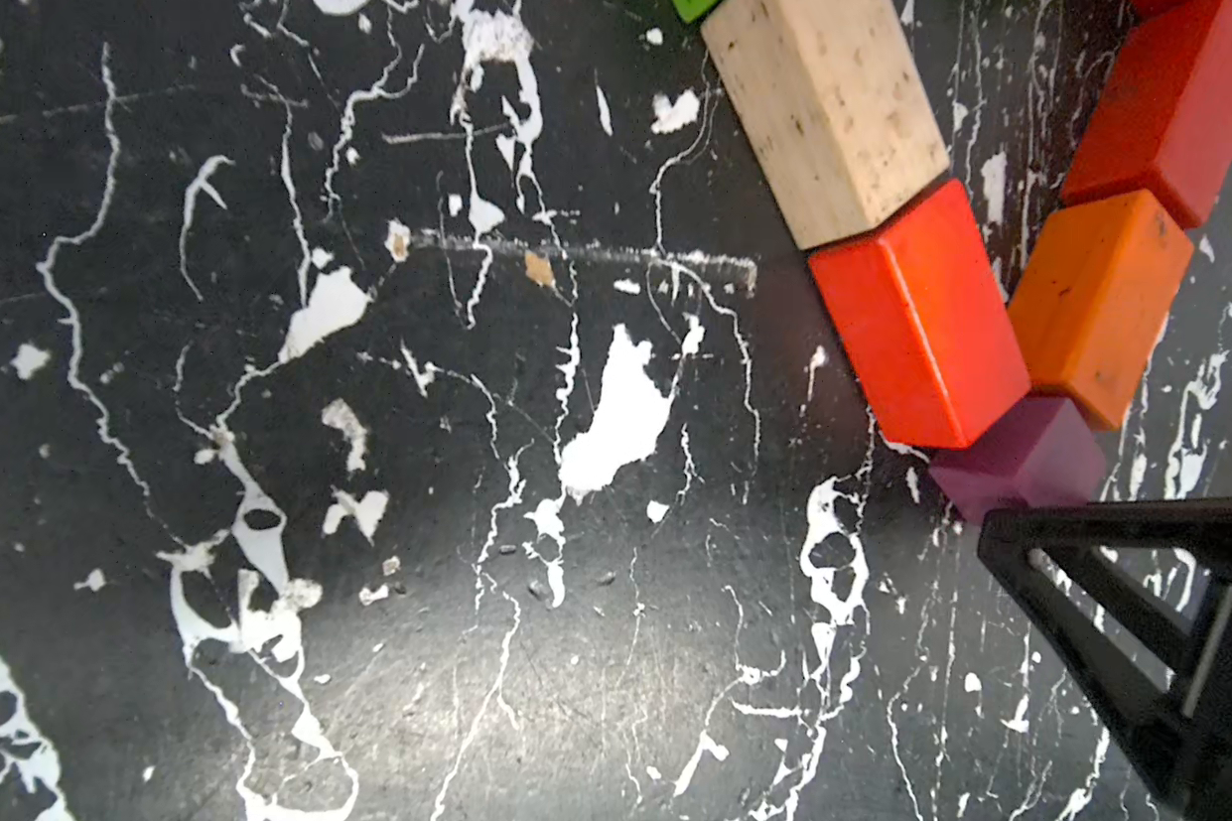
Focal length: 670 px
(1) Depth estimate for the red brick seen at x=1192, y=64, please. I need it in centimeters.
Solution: Around 19.3 cm
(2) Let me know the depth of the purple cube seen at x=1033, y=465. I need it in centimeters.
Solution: Around 18.4 cm
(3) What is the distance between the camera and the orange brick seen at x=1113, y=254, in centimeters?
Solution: Around 19.0 cm
